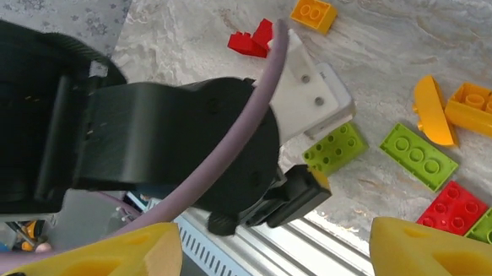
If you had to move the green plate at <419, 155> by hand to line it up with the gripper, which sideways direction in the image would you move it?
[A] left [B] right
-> A
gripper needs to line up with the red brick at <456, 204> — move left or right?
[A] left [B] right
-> B
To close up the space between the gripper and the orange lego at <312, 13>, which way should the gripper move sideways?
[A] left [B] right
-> B
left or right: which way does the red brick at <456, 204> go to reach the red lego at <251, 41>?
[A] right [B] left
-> B
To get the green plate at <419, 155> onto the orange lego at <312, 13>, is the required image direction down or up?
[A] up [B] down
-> A
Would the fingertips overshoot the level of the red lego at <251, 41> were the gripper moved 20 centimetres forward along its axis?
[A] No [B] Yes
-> A
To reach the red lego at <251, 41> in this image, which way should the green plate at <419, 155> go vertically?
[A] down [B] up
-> B
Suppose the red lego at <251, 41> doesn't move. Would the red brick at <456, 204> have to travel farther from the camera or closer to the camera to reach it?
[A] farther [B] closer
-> A
